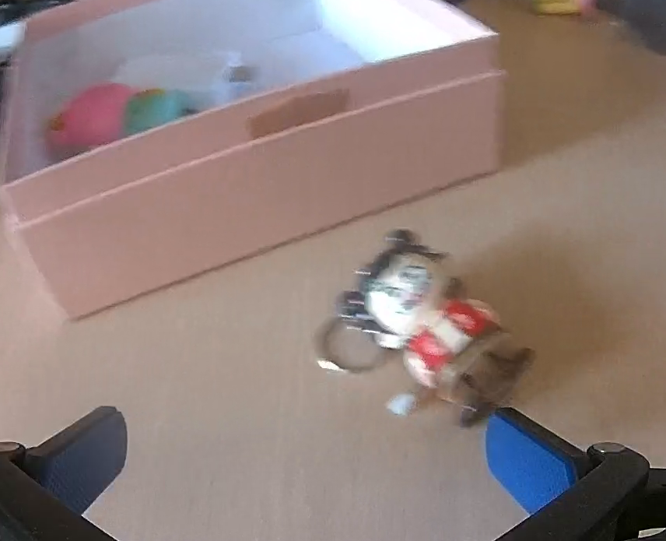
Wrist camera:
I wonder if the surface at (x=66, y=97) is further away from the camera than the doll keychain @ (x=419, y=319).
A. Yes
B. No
A. Yes
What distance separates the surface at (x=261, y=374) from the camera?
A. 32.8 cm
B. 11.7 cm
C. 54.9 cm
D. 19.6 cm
D. 19.6 cm
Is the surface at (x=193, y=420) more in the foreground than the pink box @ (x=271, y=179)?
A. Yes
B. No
A. Yes
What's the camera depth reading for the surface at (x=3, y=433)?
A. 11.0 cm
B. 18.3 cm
B. 18.3 cm
